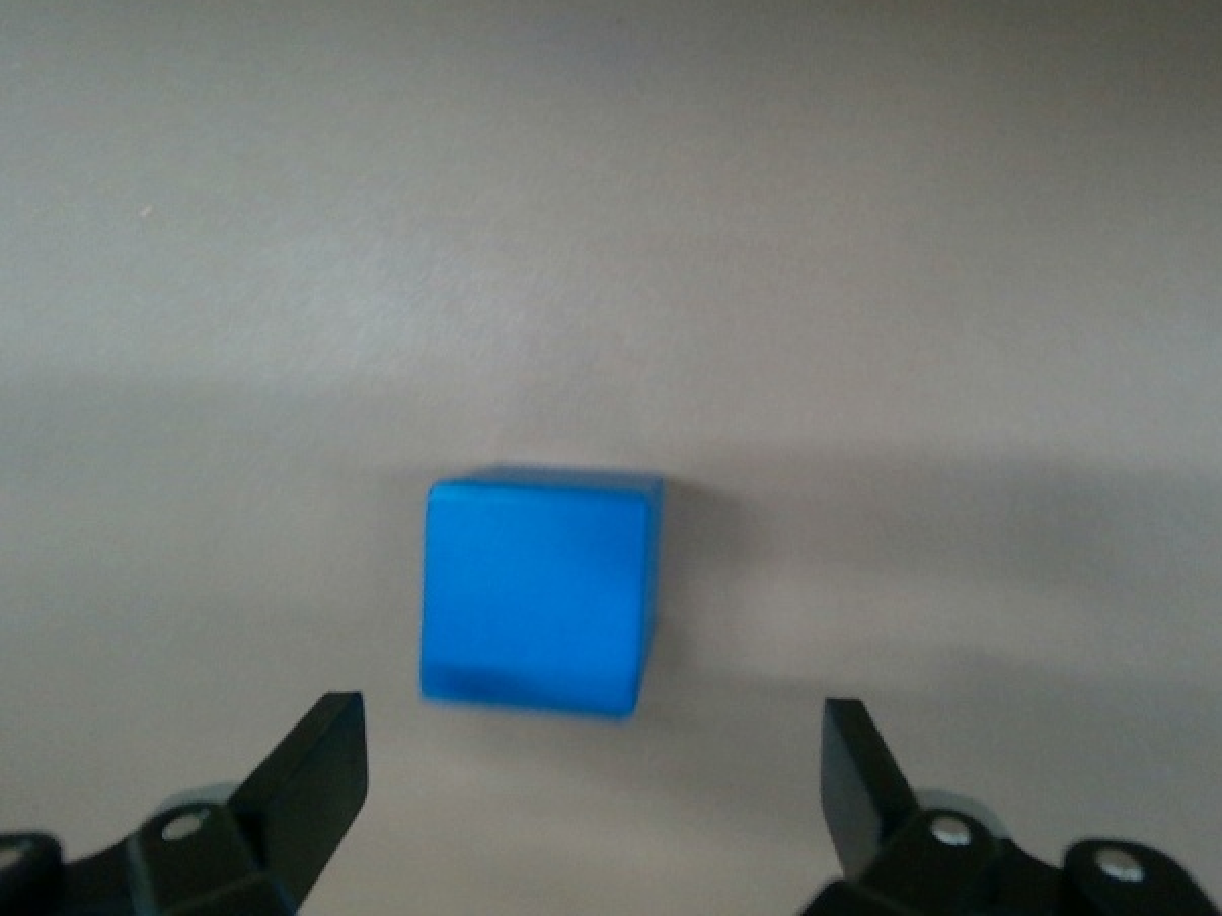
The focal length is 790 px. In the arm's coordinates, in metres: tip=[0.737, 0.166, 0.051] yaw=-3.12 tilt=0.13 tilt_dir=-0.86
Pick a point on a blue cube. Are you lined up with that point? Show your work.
Blue cube: at (542, 592)
Where the gripper would land: (607, 704)
Error right in the image ≈ -0.014 m
Error up in the image ≈ 0.024 m
Image right, in the arm's axes = (cos(yaw), sin(yaw)) = (cos(-3.12), sin(-3.12)) = (-1.000, -0.022)
Image up, in the arm's axes = (-sin(yaw), cos(yaw)) = (0.022, -1.000)
Move = error right * image right + error up * image up = -0.014 * (-1.000, -0.022) + 0.024 * (0.022, -1.000) = (0.015, -0.024) m
New position = tip + move = (0.737, 0.166) + (0.015, -0.024) = (0.752, 0.142) m
Distance to move = sqrt(0.015^2 + (-0.024)^2) = 0.028 m
Lined up (within 0.02 m)? 0.028 >= 0.02, so no
